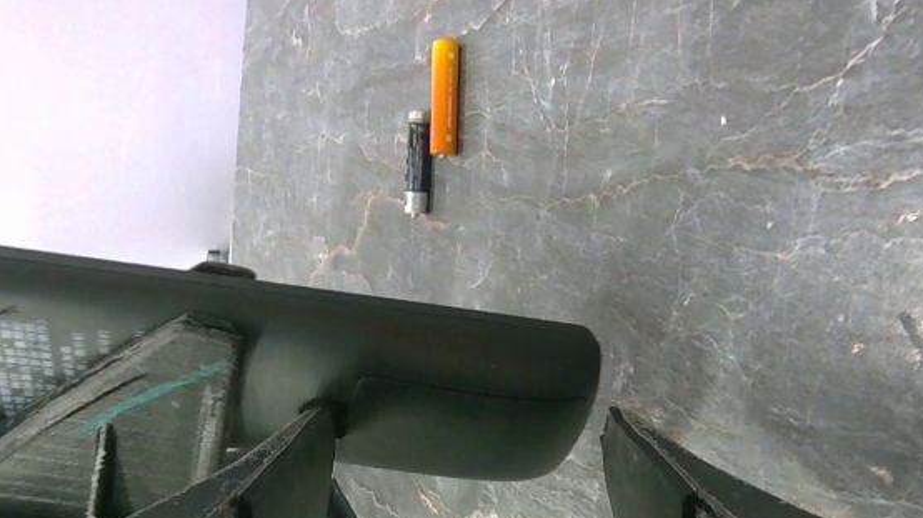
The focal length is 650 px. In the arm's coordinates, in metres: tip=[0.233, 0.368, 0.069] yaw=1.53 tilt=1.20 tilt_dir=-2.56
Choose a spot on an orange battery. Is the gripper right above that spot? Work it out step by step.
Orange battery: at (447, 50)
Going straight down, the gripper lands at: (465, 423)
Error right in the picture ≈ -0.087 m
Error up in the picture ≈ 0.128 m
Picture right, in the arm's axes = (cos(yaw), sin(yaw)) = (cos(1.53), sin(1.53)) = (0.041, 0.999)
Picture up, in the arm's axes = (-sin(yaw), cos(yaw)) = (-0.999, 0.041)
Move = error right · picture right + error up · picture up = -0.087 · (0.041, 0.999) + 0.128 · (-0.999, 0.041) = (-0.131, -0.082) m
Goal = tip + move = (0.233, 0.368) + (-0.131, -0.082) = (0.102, 0.286) m
Distance to move = √((-0.131)² + (-0.082)²) = 0.155 m
Lined up (within 0.02 m)? 0.155 ≥ 0.02, so no
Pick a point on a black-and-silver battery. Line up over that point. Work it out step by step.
Black-and-silver battery: at (420, 164)
Going straight down, the gripper lands at: (465, 423)
Error right in the picture ≈ -0.114 m
Error up in the picture ≈ 0.091 m
Picture right, in the arm's axes = (cos(yaw), sin(yaw)) = (cos(1.53), sin(1.53)) = (0.041, 0.999)
Picture up, in the arm's axes = (-sin(yaw), cos(yaw)) = (-0.999, 0.041)
Move = error right · picture right + error up · picture up = -0.114 · (0.041, 0.999) + 0.091 · (-0.999, 0.041) = (-0.096, -0.110) m
Goal = tip + move = (0.233, 0.368) + (-0.096, -0.110) = (0.137, 0.258) m
Distance to move = √((-0.096)² + (-0.110)²) = 0.146 m
Lined up before moving (within 0.02 m)? 0.146 ≥ 0.02, so no
